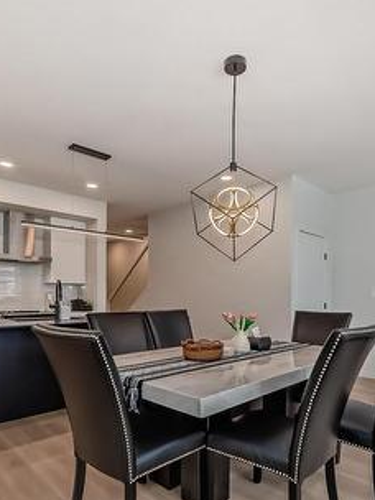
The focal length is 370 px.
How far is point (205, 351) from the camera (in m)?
2.211
